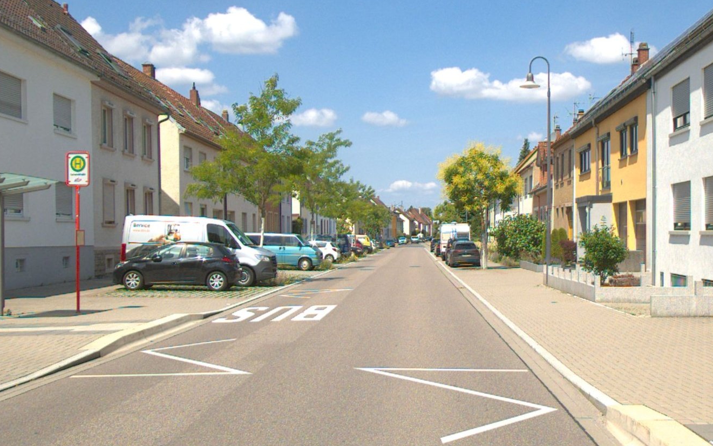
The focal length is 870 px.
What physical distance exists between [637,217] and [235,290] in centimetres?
1525

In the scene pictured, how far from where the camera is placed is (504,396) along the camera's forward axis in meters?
8.68

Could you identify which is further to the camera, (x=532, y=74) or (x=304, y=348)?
(x=532, y=74)

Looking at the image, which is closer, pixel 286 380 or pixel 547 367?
pixel 286 380

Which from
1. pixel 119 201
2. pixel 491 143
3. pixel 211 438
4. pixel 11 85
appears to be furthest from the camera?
pixel 491 143

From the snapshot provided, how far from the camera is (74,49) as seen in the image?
114 ft

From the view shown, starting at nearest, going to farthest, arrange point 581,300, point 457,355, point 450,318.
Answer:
point 457,355 → point 450,318 → point 581,300

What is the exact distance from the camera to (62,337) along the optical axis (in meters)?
13.9

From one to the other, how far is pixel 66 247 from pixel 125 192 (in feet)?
22.3

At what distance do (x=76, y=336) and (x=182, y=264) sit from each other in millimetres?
13504

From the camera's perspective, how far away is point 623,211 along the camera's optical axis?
35264 millimetres

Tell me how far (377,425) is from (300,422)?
696 millimetres

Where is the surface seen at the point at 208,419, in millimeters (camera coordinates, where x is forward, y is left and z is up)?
(7744, 1294, -1641)

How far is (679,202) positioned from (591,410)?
19.7 m

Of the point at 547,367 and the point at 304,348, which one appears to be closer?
the point at 547,367

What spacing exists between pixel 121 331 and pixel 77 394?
5346 millimetres

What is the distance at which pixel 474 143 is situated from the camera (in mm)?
44783

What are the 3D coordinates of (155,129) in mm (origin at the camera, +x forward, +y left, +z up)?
(42003, 9422, 4168)

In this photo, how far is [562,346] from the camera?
12480 millimetres

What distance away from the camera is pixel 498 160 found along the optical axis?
43585 millimetres

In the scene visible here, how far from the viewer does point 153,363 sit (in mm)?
11680

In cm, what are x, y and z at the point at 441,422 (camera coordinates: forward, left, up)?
(752, -74, -165)

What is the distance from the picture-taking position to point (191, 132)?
48.2 meters
